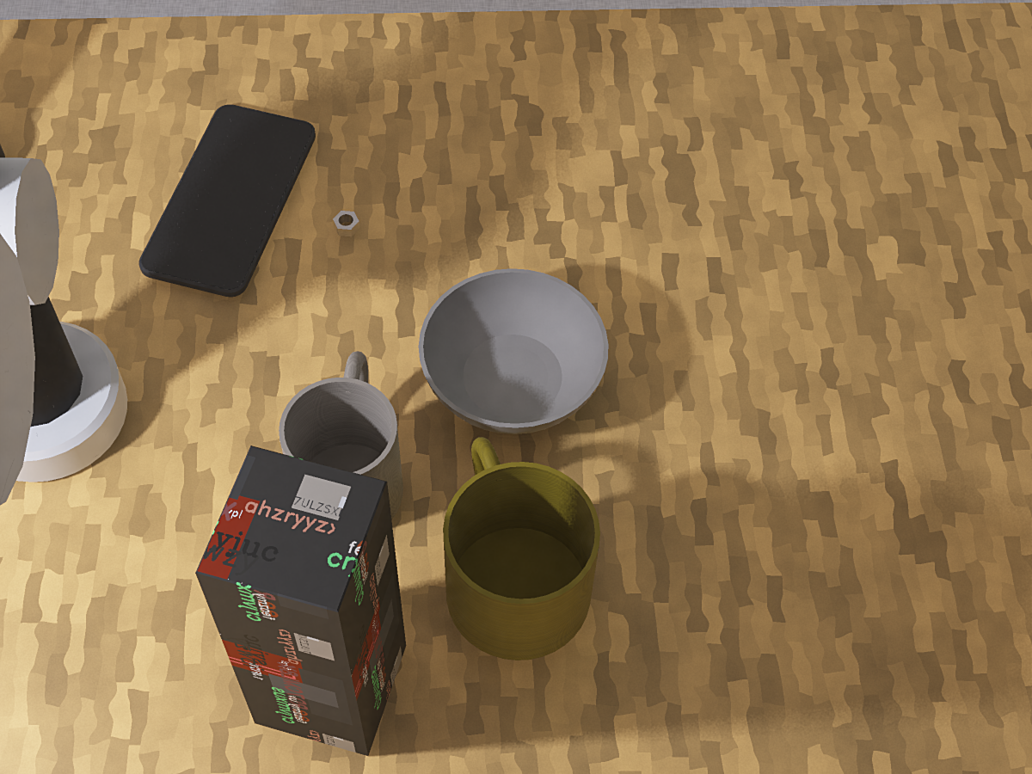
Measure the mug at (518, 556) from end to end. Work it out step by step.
Real size: about 11.7 cm
Edge pixels: (482, 650), (553, 468)
Apparent size = sqrt((553 - 482)^2 + (650 - 468)^2) = 195 px
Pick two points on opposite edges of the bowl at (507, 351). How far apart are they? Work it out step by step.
Real size: about 12.1 cm
Edge pixels: (419, 351), (607, 351)
Apparent size = 607 - 419 = 188 px
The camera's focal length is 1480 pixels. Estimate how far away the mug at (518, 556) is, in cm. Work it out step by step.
Depth = focal length * real size / apparent size = 1480 * 11.7 / 195 = 88.8 cm
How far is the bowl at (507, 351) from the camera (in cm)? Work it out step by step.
Depth = focal length * real size / apparent size = 1480 * 12.1 / 188 = 95.3 cm
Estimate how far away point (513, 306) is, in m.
1.00
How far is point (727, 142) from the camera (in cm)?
109.8
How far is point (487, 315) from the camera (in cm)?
99.5
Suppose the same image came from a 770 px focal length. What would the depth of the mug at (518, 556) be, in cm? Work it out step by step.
Depth = focal length * real size / apparent size = 770 * 11.7 / 195 = 46.2 cm
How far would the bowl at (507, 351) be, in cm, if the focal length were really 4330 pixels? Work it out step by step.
Depth = focal length * real size / apparent size = 4330 * 12.1 / 188 = 278.7 cm
